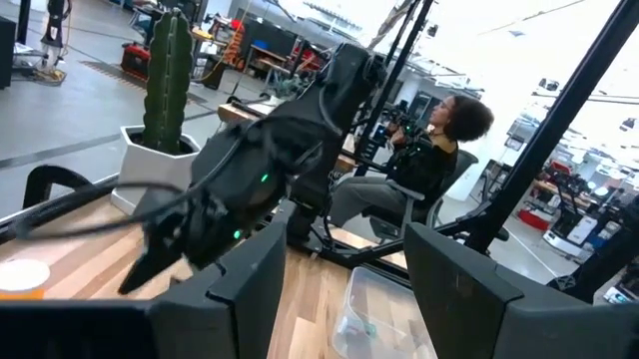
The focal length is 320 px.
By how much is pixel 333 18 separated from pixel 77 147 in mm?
3626

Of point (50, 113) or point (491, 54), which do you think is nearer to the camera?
point (50, 113)

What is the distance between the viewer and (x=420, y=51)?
4.771 m

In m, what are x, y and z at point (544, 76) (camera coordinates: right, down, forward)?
(3.049, -1.446, 4.367)

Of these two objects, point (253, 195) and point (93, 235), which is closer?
point (253, 195)

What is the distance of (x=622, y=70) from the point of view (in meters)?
3.971

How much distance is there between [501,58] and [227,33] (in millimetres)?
3957

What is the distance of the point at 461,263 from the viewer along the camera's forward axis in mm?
75

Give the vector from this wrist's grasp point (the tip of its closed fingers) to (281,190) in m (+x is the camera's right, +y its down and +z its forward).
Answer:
(-0.049, -0.010, 0.202)

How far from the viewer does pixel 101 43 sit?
5.033 metres

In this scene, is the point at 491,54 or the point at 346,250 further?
the point at 491,54

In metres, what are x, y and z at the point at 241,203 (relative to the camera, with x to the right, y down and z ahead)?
(-0.072, 0.020, 0.289)

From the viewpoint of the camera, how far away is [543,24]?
4213 mm

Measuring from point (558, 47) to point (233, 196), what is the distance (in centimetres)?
539.6

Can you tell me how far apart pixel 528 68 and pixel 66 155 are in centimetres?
531.4

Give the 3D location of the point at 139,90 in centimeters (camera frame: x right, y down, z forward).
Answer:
(-253.4, -127.7, 445.9)

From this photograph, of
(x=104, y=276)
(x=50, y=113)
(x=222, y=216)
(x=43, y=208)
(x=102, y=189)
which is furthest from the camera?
(x=50, y=113)

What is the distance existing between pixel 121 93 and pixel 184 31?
14.142 feet

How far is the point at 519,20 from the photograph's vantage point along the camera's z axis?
429.2cm

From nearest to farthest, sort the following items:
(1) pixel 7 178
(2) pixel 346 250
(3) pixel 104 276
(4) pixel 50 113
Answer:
(3) pixel 104 276 → (2) pixel 346 250 → (1) pixel 7 178 → (4) pixel 50 113

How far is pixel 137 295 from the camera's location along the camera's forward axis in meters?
0.441

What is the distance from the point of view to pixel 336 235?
78.2cm

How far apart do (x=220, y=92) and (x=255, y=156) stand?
523.4 cm

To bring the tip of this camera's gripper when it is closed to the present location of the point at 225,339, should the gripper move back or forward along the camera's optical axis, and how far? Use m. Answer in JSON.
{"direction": "back", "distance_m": 0.057}

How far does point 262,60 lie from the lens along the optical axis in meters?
4.848

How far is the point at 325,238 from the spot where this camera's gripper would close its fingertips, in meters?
0.635

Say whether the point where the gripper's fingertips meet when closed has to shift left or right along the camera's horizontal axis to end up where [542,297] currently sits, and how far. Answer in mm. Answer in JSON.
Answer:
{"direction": "right", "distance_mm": 32}
